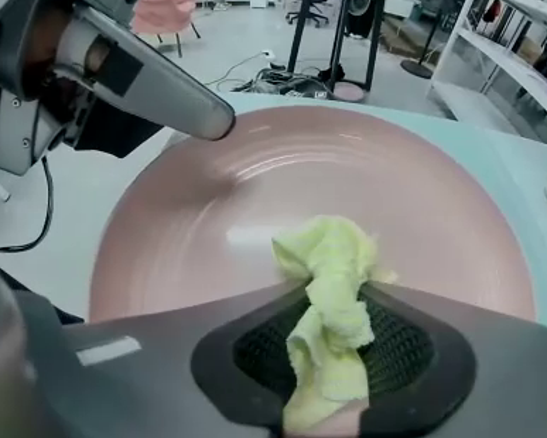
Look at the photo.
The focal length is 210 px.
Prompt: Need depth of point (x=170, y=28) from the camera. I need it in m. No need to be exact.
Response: 1.5 m

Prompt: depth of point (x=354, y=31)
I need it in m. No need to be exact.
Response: 2.0 m

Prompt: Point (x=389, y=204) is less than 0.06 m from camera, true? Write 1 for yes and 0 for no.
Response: 0

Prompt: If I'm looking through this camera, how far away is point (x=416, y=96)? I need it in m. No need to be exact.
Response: 1.3 m

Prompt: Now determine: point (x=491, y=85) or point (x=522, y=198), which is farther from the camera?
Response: point (x=491, y=85)

